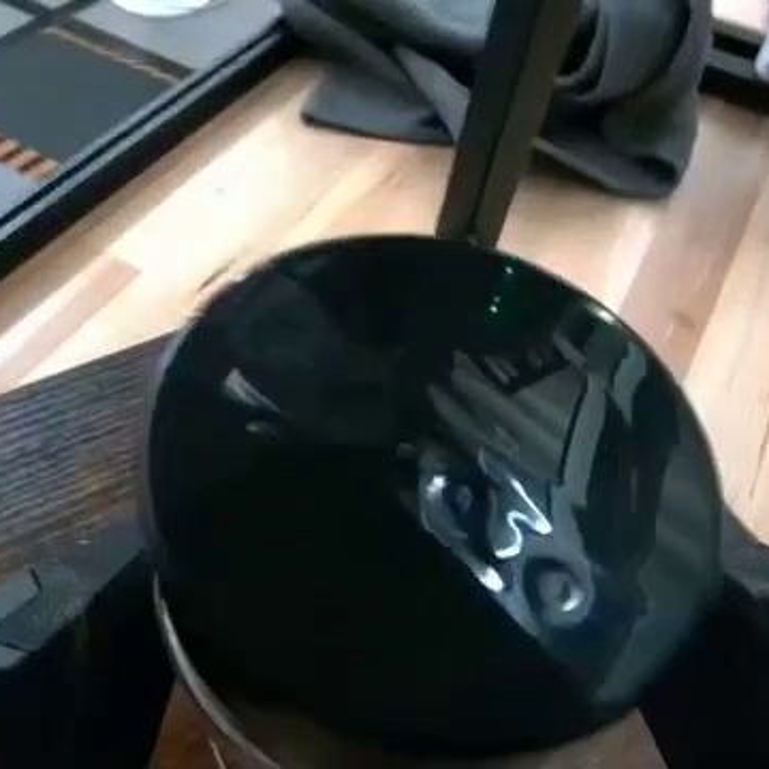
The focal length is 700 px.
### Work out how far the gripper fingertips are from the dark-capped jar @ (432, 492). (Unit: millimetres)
Approx. 35 mm

